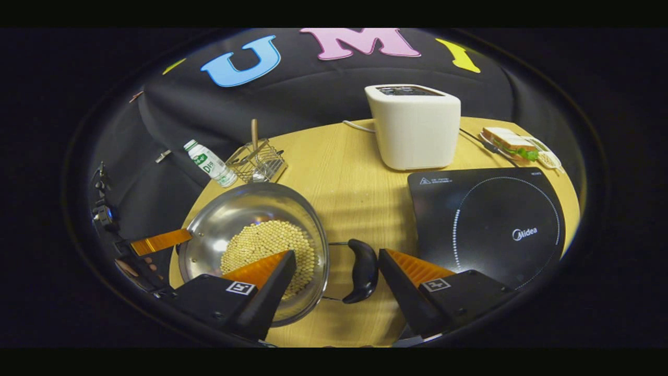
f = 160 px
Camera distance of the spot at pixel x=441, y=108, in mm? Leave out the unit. 129
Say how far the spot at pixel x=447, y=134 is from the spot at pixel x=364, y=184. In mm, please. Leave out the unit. 178
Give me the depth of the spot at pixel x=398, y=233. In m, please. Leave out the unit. 0.199
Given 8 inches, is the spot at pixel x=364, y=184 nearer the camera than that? No.
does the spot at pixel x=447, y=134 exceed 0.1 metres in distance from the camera Yes.
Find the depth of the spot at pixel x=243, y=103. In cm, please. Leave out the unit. 43.5
